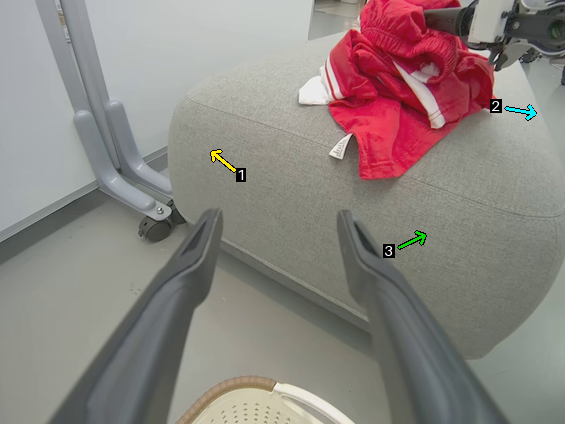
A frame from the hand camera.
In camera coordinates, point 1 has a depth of 16 inches.
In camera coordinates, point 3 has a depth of 12 inches.
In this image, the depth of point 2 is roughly 17 inches.
